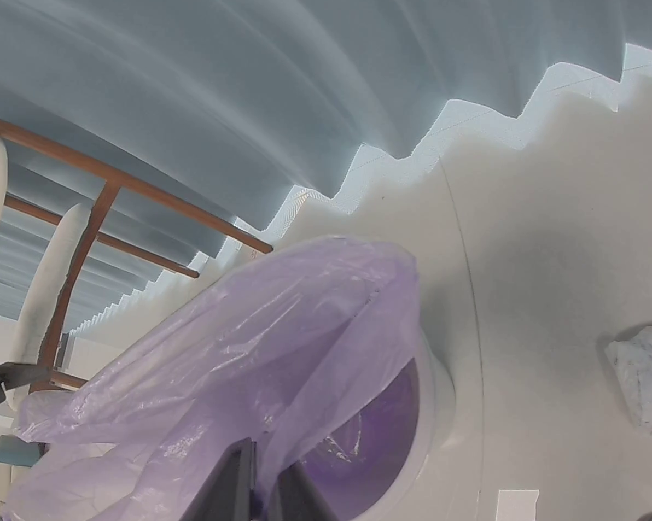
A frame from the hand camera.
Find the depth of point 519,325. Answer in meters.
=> Somewhere near 0.329 m.
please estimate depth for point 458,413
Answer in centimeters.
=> Around 32.7 cm.
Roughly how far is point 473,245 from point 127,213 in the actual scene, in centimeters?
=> Looks like 69.8 cm.
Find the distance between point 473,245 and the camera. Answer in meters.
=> It's roughly 0.405 m from the lens.
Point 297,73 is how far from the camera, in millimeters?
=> Depth: 424 mm.
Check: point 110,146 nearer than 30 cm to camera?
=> No
